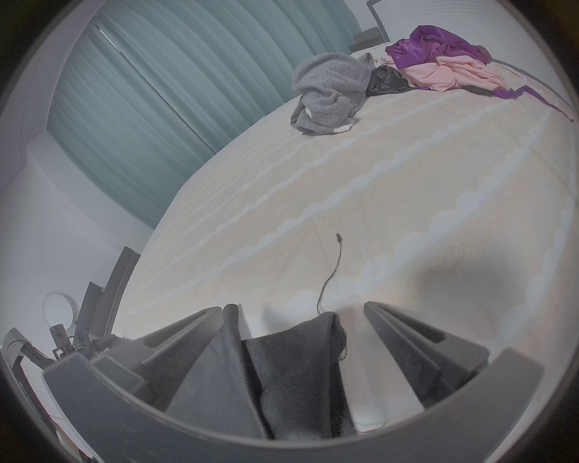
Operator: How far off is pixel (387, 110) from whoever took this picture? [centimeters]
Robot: 18.5 cm
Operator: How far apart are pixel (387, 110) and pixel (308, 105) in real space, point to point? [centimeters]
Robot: 12.9 cm
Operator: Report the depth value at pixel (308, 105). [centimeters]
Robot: 21.0 cm
